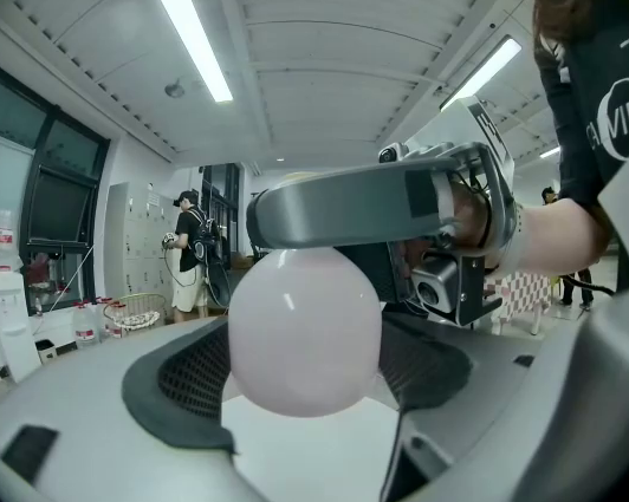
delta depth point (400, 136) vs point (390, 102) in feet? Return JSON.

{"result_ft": 2.6}

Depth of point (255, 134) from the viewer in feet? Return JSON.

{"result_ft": 7.8}

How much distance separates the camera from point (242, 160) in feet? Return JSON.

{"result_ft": 9.0}

